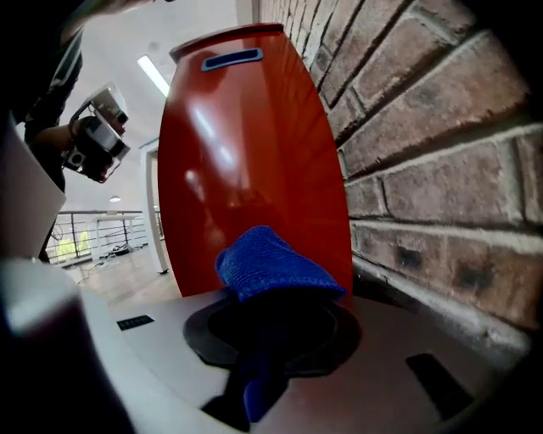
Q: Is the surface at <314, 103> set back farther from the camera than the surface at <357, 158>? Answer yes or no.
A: No.
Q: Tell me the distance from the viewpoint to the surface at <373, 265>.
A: ~12.8 cm.
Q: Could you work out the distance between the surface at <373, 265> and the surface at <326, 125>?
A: ~17.1 cm.
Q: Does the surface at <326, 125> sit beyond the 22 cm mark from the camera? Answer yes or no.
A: No.
